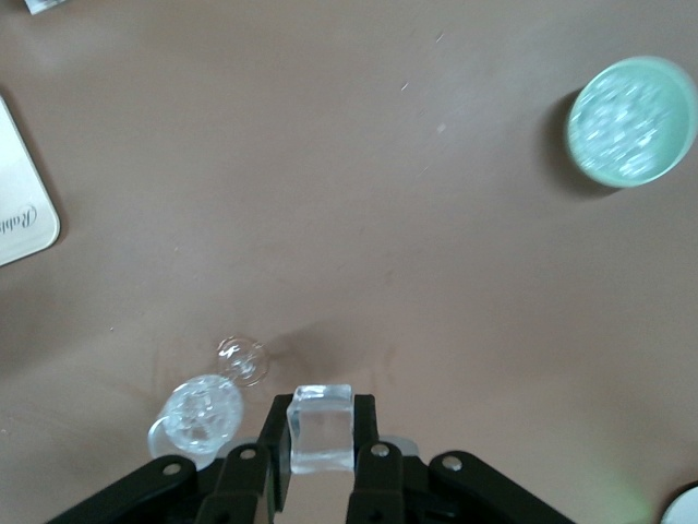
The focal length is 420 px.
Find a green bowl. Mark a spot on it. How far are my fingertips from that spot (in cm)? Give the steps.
Where the fingertips would meet: at (323, 417), depth ≈ 16.4 cm
Green bowl: at (674, 97), depth ≈ 46.4 cm
Forward = object depth - fingertip depth = 46.4 - 16.4 = 30.0 cm
Right of the fingertips ≈ 36.9 cm
Down from the fingertips ≈ -24.4 cm
Distance = √(forward² + right² + down²) = √(30.0² + 36.9² + (-24.4)²) = 53.5 cm
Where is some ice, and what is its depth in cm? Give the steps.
Location: (321, 409)
Edges: (319, 385), (321, 469)
Apparent span = √((321 - 319)² + (469 - 385)²) = 84 px
Physical span ≈ 2.9 cm
Depth = focal length · physical span / apparent span = 420 · 2.9 / 84 = 14.5 cm
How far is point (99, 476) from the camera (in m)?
0.625
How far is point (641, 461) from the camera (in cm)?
58.2
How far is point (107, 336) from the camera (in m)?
0.588
